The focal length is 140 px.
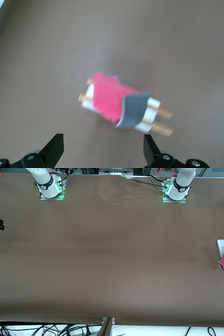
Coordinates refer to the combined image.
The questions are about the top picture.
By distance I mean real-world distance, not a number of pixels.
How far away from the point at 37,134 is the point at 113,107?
27.8 centimetres

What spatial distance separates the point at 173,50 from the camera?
0.467 m

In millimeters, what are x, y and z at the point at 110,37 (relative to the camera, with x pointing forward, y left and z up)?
(448, 9, 157)

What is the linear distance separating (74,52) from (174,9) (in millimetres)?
380

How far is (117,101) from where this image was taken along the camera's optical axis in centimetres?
30.9

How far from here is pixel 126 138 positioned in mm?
441

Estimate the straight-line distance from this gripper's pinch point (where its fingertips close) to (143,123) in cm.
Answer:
28.3

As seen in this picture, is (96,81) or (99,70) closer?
(96,81)

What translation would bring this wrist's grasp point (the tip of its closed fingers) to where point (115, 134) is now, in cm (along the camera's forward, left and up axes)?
(27.4, -1.8, -9.5)

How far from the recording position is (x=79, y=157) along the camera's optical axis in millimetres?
425

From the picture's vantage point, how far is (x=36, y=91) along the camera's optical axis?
0.421 metres

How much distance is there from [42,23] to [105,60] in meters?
0.231

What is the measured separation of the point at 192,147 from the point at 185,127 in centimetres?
7.5

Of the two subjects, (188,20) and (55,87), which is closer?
(55,87)

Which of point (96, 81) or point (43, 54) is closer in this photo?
point (96, 81)

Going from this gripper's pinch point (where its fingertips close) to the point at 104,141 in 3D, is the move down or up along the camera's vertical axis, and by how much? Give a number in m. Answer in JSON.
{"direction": "down", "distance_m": 0.117}

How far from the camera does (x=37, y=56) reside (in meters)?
0.425

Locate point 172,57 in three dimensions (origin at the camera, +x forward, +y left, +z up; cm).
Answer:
(46.6, -20.6, 9.8)

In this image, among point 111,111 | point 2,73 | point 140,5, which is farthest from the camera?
point 140,5

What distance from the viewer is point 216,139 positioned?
468 mm

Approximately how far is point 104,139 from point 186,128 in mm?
279

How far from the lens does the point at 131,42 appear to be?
0.454 m

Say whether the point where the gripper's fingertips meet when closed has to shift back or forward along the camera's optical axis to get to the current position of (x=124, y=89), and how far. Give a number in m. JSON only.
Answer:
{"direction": "forward", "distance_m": 0.167}

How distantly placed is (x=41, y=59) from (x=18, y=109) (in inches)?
6.63

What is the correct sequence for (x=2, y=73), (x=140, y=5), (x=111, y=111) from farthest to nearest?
1. (x=140, y=5)
2. (x=2, y=73)
3. (x=111, y=111)

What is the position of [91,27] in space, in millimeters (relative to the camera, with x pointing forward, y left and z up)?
(444, 71, 192)

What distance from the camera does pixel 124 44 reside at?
17.79 inches
